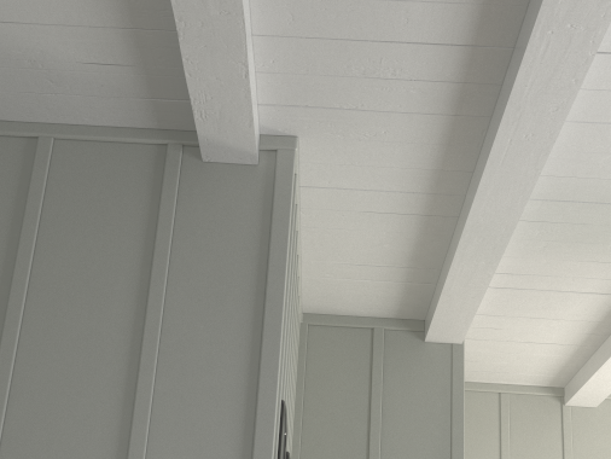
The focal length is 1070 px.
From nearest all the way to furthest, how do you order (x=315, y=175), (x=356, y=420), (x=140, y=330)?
(x=140, y=330) < (x=315, y=175) < (x=356, y=420)

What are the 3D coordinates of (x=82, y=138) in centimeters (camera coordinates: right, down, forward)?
(-69, -28, 327)

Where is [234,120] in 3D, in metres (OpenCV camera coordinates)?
(-0.20, -0.31, 2.99)

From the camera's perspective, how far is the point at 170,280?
3.10m

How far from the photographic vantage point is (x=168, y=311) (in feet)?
10.1

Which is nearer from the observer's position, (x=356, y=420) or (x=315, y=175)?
(x=315, y=175)

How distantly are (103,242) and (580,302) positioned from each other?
2.24m

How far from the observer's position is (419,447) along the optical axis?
184 inches

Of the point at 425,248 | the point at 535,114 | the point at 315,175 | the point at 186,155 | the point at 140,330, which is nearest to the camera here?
the point at 535,114

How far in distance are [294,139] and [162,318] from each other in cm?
68

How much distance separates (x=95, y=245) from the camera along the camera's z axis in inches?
124

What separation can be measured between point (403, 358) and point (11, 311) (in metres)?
2.22

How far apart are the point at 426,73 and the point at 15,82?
1181 millimetres

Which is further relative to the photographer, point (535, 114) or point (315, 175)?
point (315, 175)

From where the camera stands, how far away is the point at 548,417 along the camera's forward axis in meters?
5.76

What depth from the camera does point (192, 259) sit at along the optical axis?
3131 millimetres

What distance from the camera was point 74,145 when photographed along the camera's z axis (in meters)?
3.27

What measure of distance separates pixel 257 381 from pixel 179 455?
11.6 inches

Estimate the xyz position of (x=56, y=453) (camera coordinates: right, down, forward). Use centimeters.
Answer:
(-68, 61, 292)

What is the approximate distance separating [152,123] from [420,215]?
1.05 metres

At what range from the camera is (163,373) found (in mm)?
3002

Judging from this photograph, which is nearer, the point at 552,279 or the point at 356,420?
the point at 552,279

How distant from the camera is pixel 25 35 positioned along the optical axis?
2821 millimetres
